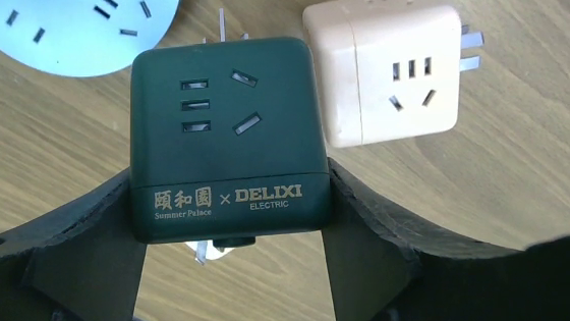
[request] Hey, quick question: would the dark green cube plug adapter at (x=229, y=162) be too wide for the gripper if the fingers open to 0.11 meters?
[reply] No.
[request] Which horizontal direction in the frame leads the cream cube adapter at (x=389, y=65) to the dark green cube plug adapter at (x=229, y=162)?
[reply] Left.
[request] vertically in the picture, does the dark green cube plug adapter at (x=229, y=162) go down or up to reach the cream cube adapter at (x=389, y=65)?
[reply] Up.
